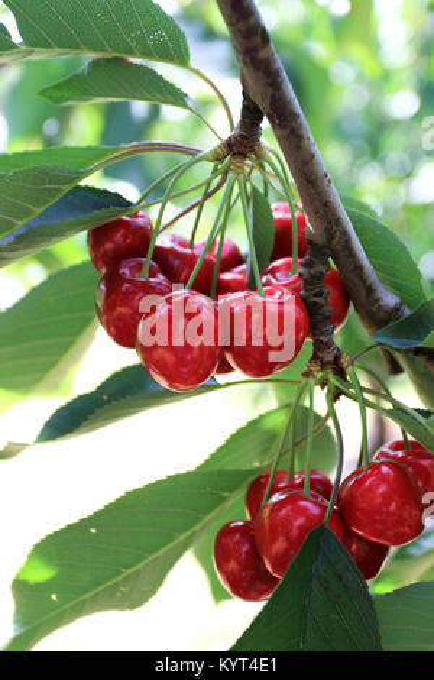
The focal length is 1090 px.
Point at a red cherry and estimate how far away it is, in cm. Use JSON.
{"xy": [180, 340], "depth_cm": 25.4}
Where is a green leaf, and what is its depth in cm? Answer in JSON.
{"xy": [116, 86], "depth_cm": 29.3}
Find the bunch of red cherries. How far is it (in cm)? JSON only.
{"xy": [197, 301], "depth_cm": 25.7}
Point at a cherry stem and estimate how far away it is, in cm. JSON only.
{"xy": [339, 452], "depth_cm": 28.1}
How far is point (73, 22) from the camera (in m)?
0.275
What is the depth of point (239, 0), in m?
0.224
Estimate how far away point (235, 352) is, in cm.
26.5
